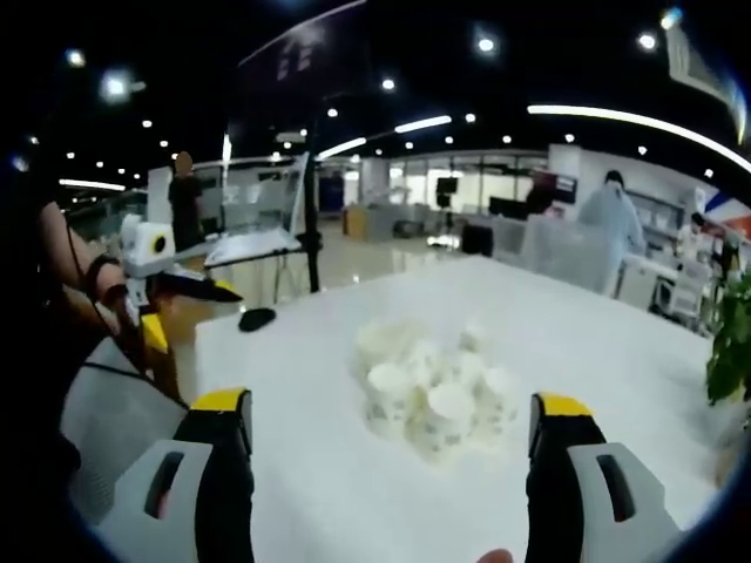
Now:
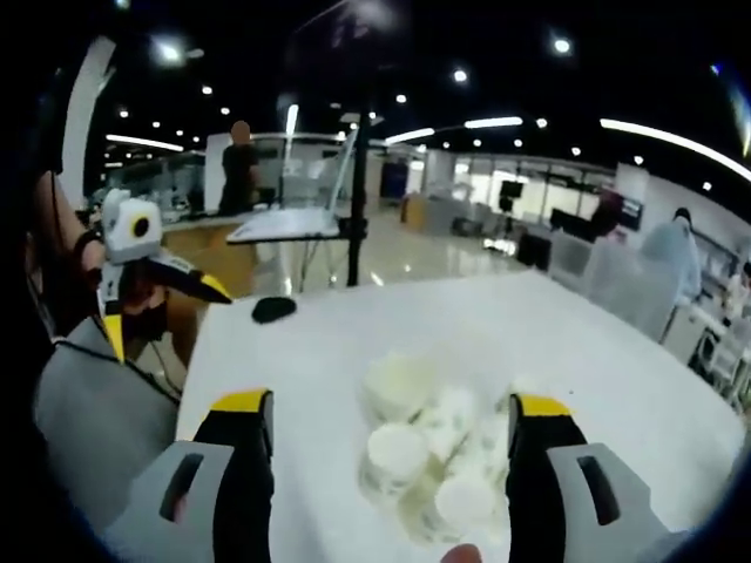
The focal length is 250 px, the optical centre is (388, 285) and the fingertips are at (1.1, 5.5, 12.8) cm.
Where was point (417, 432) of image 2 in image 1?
[402, 366]
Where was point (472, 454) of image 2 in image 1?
[446, 380]
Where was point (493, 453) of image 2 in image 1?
[461, 376]
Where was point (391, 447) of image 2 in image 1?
[388, 377]
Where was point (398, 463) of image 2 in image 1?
[396, 386]
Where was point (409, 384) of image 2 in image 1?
[391, 339]
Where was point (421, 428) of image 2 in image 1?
[405, 370]
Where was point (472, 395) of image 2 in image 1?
[439, 346]
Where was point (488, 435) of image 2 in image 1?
[455, 365]
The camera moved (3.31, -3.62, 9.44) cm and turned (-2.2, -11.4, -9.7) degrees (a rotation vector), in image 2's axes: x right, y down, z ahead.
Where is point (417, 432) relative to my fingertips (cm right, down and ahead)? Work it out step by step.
In image 1: (402, 366)
Lens distortion: too large to triangulate
Depth ≈ 19.2 cm
Right of the camera ≈ 2.5 cm
Down from the camera ≈ 12.9 cm
From the fingertips = (right, down, depth) − fingertips = (2.5, 12.9, 19.2) − (1.1, 5.5, 12.8) = (1.4, 7.4, 6.4) cm
Would the fingertips close on that exact spot? no
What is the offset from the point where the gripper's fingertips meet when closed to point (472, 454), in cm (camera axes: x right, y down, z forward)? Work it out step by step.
In image 1: (446, 380)
Lens distortion: too large to triangulate
Depth ≈ 18.9 cm
Right of the camera ≈ 8.0 cm
Down from the camera ≈ 16.2 cm
From the fingertips = (right, down, depth) − fingertips = (8.0, 16.2, 18.9) − (1.1, 5.5, 12.8) = (6.9, 10.7, 6.1) cm
Would the fingertips close on that exact spot? no
